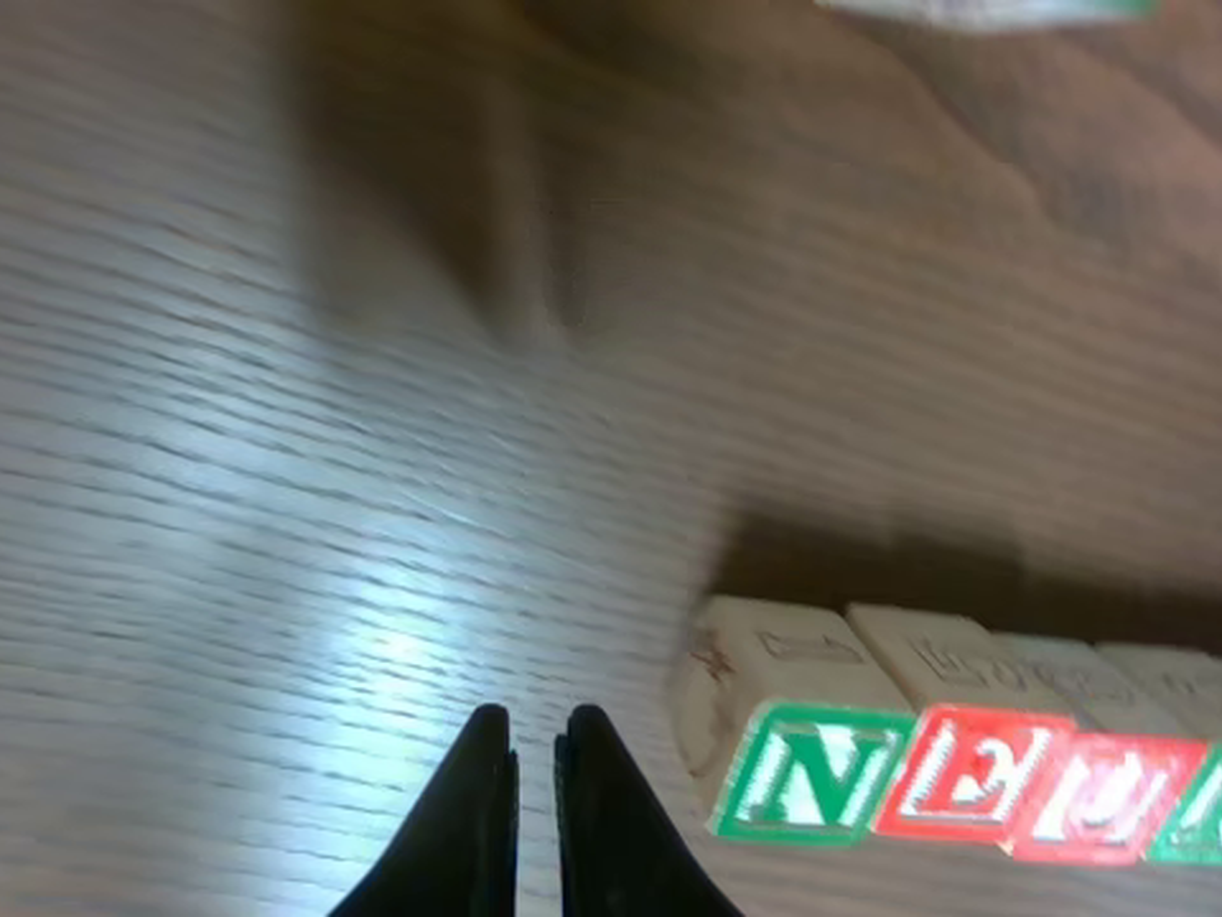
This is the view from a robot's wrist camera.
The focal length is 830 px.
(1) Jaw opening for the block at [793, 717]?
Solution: 4.0 centimetres
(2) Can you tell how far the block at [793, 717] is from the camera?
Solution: 12.8 centimetres
